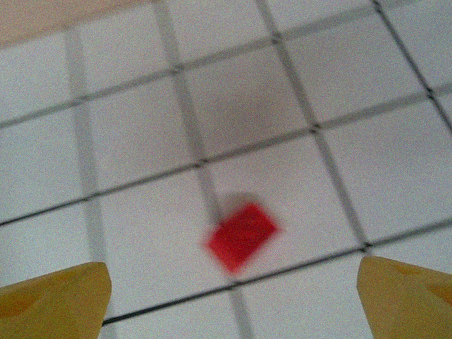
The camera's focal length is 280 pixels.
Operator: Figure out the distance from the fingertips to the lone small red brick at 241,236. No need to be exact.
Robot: About 99 mm
